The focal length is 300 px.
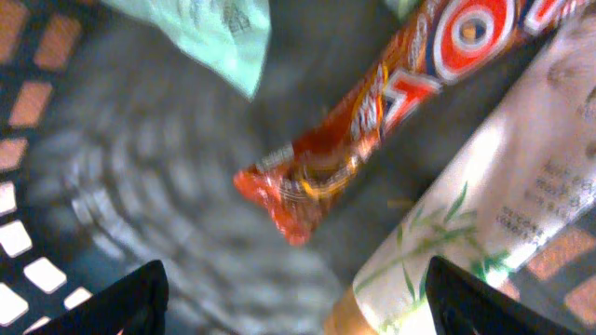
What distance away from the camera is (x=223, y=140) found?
161 millimetres

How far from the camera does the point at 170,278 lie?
0.193 m

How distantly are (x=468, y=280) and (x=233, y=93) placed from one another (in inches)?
4.99

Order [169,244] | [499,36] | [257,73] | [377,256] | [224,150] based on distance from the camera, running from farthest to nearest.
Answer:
[169,244]
[224,150]
[377,256]
[257,73]
[499,36]

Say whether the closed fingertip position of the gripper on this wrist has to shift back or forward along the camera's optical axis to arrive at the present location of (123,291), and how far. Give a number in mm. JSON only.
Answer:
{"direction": "back", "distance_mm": 20}

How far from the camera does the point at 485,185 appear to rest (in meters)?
0.117

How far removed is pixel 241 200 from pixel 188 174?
33 mm

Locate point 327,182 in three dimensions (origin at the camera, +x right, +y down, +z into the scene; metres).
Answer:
(0.012, 0.006, 0.127)

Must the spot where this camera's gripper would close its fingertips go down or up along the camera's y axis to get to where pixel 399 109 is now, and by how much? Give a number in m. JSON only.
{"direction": "up", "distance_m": 0.055}

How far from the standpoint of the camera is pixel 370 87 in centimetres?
12.2

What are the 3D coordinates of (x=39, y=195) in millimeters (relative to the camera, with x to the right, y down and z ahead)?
(-156, 17, 179)

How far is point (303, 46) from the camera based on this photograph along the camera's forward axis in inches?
5.56

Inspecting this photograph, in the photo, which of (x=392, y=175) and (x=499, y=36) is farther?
(x=392, y=175)

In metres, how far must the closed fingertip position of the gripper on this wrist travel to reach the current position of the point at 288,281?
0.092

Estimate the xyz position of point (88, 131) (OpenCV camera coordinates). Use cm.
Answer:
(-11.8, -2.1, 16.8)

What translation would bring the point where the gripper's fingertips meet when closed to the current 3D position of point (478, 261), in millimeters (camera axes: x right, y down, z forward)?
(65, -1, 11)

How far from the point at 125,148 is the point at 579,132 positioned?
0.205 m

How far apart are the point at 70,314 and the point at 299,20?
13.3 cm

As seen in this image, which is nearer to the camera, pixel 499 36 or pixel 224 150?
pixel 499 36

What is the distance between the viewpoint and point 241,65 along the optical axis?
11.9 centimetres

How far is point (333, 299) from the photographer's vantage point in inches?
7.02

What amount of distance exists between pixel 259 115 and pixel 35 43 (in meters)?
0.098

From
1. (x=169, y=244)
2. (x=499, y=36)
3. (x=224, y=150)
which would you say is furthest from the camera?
(x=169, y=244)

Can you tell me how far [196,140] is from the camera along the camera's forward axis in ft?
0.536

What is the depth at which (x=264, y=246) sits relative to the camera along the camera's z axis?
0.578 feet
